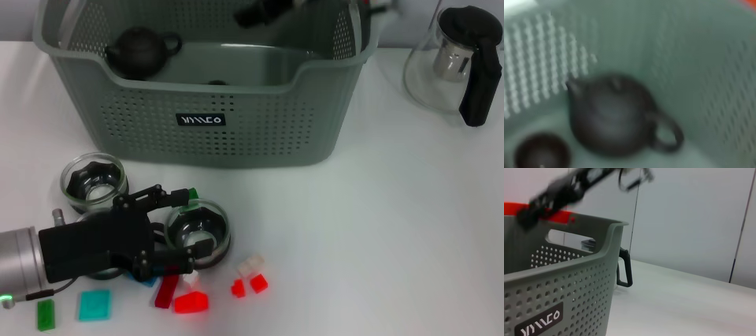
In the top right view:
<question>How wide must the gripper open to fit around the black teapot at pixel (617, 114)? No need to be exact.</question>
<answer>8 cm.</answer>
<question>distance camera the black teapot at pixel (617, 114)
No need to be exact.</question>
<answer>41 cm.</answer>
